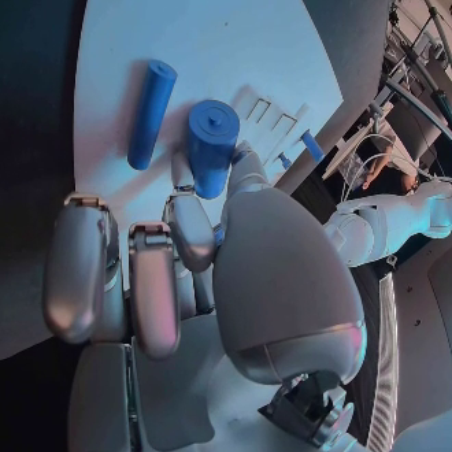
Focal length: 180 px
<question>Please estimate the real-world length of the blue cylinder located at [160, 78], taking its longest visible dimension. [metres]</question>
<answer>0.049 m.</answer>
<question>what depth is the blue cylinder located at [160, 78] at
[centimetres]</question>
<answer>7.0 cm.</answer>
